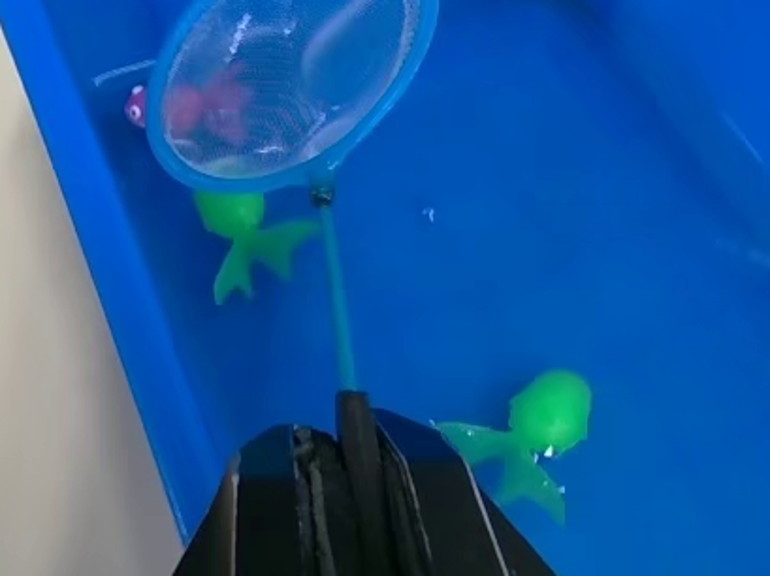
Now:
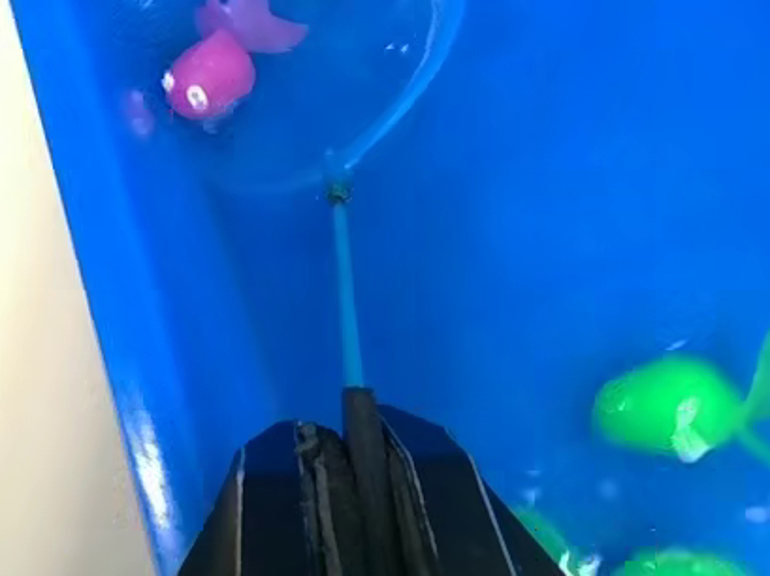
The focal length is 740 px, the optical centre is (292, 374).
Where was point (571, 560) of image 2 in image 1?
hidden
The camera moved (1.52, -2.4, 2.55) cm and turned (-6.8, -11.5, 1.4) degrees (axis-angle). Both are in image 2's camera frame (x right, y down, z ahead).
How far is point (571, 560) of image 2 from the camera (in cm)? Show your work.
Match in image 1: hidden, so can't triangulate
Estimated depth ≈ 14.1 cm
